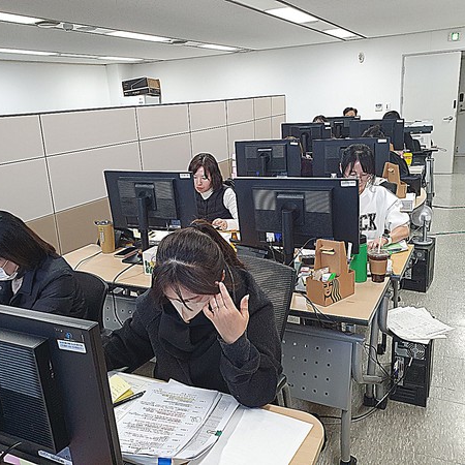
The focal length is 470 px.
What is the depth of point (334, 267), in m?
1.929
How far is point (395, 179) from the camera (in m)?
3.559
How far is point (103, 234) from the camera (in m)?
2.771
